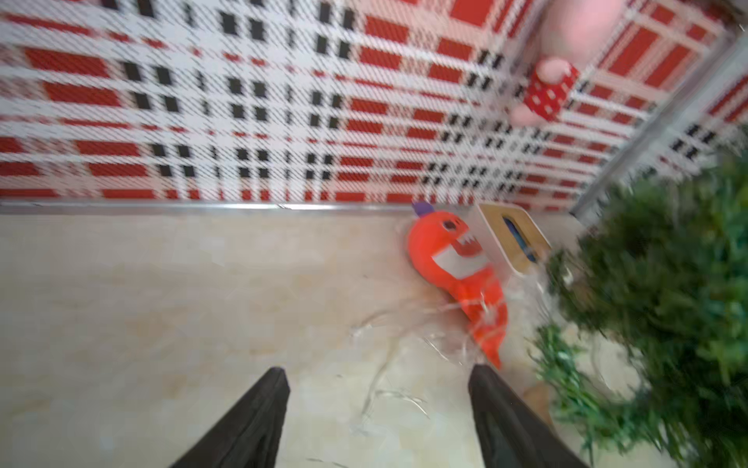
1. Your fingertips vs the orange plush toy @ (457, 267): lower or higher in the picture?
Lower.
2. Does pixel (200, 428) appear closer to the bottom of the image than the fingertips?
Yes.
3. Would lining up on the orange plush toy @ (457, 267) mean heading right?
Yes.
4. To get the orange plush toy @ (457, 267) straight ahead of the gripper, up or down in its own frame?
Down.
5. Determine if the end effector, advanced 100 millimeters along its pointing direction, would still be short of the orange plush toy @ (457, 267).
Yes.
